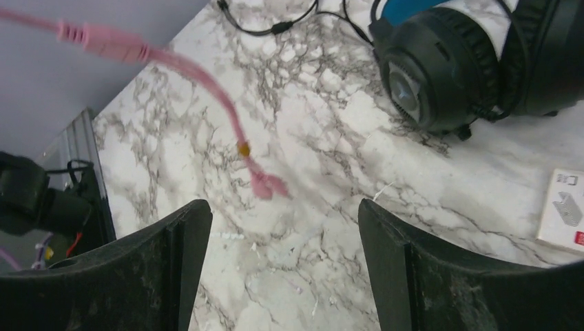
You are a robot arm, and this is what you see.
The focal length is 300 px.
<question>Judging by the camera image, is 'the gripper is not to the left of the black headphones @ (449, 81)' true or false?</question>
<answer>false</answer>
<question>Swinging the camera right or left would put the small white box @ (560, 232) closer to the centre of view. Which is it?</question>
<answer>right</answer>
